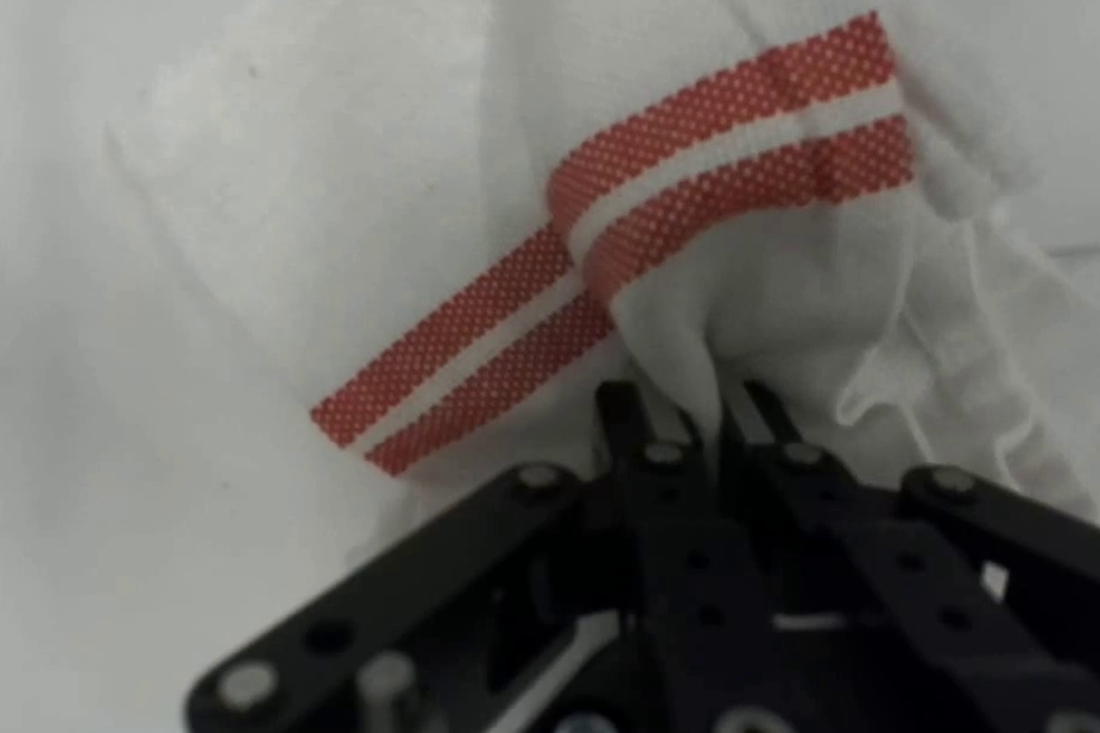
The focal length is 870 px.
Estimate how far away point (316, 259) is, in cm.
18.2
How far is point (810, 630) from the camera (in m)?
0.097
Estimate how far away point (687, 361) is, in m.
0.157
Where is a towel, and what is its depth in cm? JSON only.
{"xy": [581, 143], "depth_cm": 16.5}
